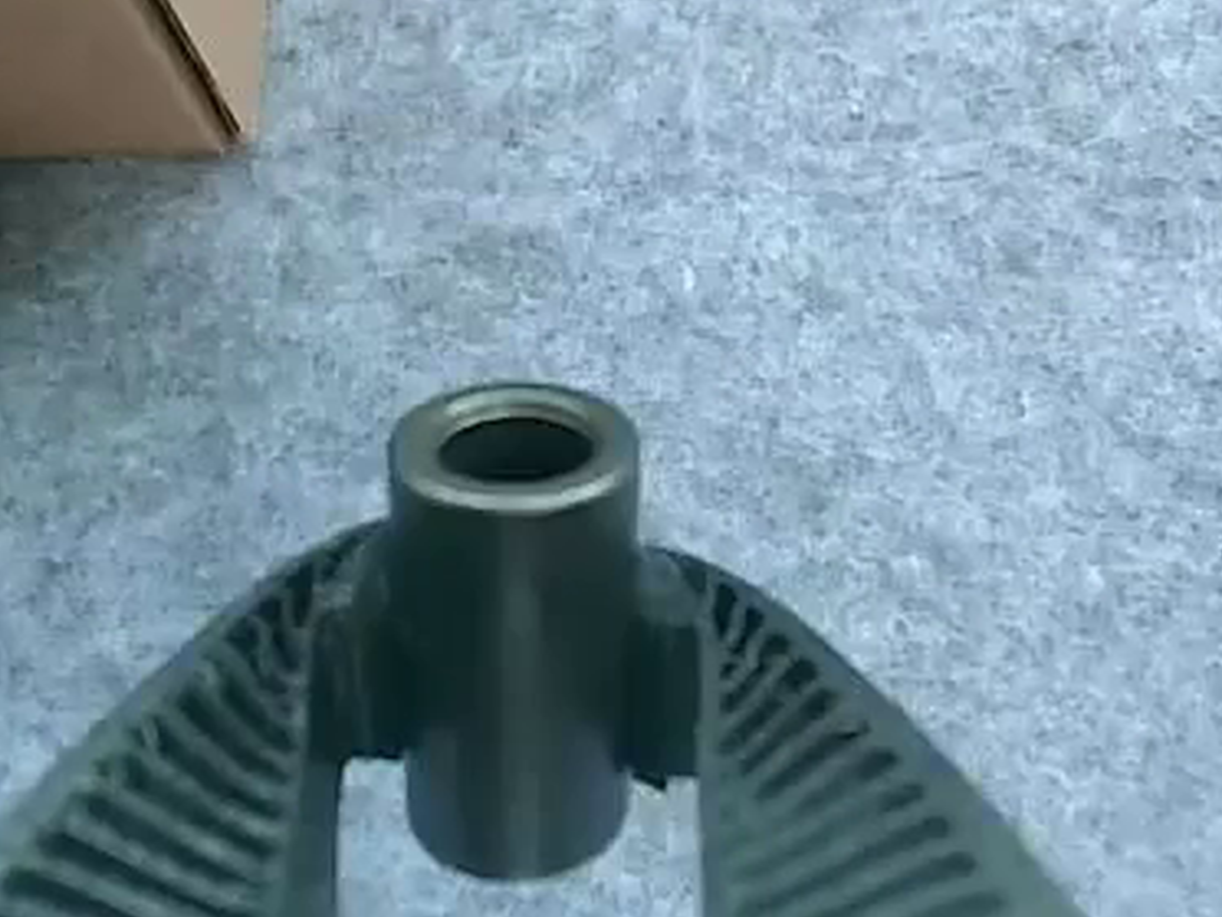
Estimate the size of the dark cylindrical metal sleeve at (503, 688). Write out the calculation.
Physical span: about 3.9 cm
Edges: (498, 876), (512, 386)
Apparent span = sqrt((512 - 498)^2 + (876 - 386)^2) = 490 px
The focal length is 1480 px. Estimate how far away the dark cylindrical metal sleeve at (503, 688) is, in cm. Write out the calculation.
Depth = focal length * physical span / apparent span = 1480 * 3.9 / 490 = 11.8 cm
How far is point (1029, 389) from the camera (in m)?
0.185
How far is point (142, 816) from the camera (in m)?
0.092
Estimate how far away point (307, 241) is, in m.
0.200
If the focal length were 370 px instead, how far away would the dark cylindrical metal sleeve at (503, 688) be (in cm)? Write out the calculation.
Depth = focal length * physical span / apparent span = 370 * 3.9 / 490 = 2.9 cm
